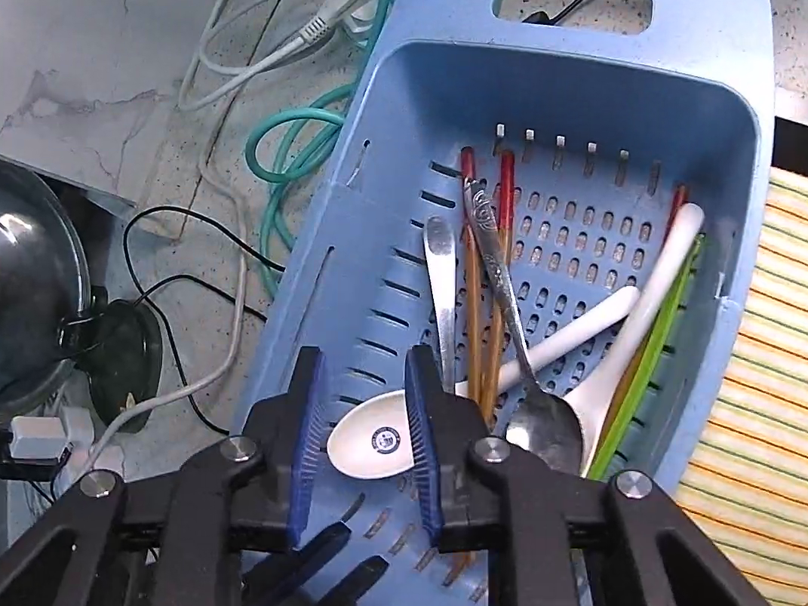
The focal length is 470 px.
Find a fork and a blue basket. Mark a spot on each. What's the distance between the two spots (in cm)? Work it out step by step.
Fork: pixel (442, 283), depth ~ 23.8 cm
Blue basket: pixel (732, 72), depth ~ 12.4 cm
Offset across the image ~ 12.8 cm
Depth offset = 23.8 - 12.4 = 11.4 cm
Straight-line distance = sqrt(offset across the image**2 + depth offset**2) = sqrt(12.8**2 + 11.4**2) = 17.1 cm
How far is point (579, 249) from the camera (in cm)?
21.4
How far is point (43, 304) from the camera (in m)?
0.415
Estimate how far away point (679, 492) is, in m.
0.138
